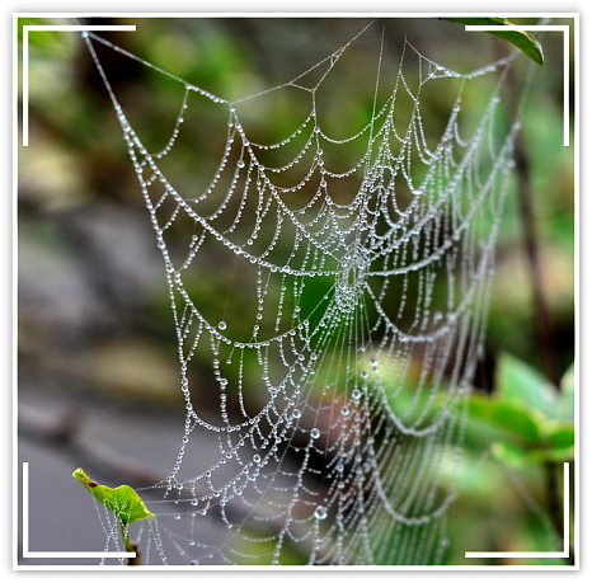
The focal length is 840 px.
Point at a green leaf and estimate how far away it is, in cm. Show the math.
Pixel: (507, 36)
Edge pixels: (442, 18), (541, 51)
Span in pixels = sqrt((541 - 442)^2 + (51 - 18)^2) = 104 px
Physical span: about 4.0 cm
Depth = focal length * physical span / span in pixels = 840 * 4.0 / 104 = 32.3 cm
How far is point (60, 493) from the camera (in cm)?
40.4
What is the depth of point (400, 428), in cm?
48.9
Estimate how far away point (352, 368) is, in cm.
47.9
